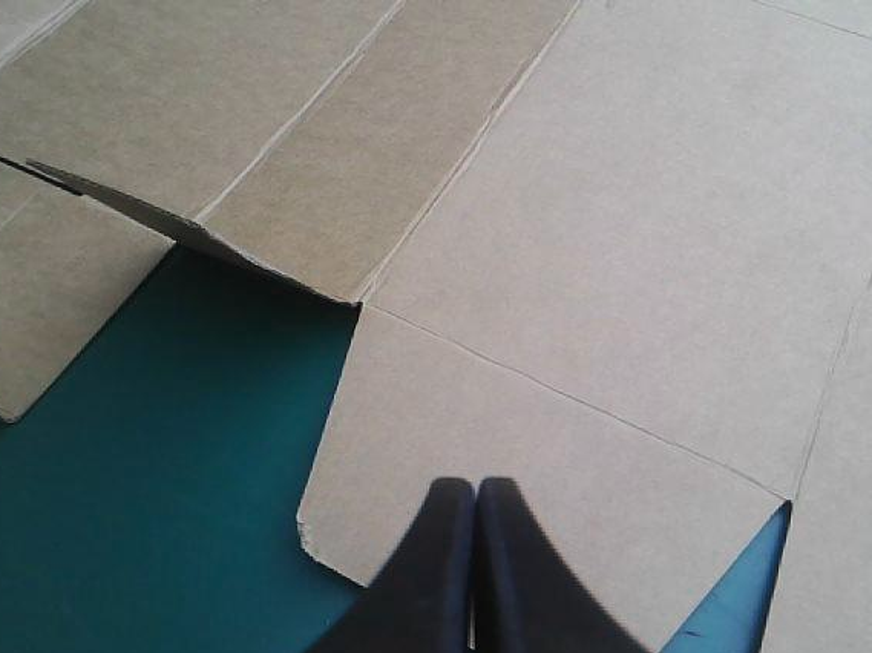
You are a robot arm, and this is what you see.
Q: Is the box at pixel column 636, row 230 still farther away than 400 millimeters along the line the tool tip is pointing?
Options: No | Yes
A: No
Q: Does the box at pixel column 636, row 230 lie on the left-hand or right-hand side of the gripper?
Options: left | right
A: right
